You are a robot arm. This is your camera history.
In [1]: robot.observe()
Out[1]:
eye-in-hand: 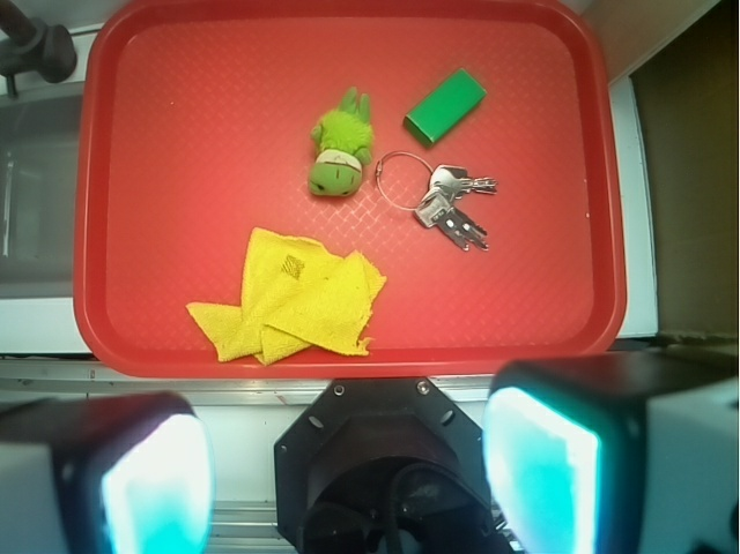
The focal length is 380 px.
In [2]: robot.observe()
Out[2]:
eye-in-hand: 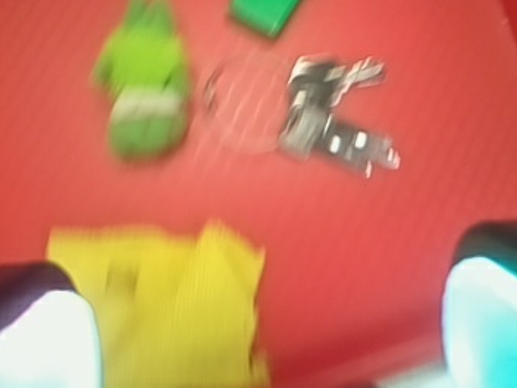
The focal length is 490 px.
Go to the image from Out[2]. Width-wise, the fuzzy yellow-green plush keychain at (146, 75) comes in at 1.7 inches.
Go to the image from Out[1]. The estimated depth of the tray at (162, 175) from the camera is 11.4 inches.
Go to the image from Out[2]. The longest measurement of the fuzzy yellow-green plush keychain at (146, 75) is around 2.8 inches.
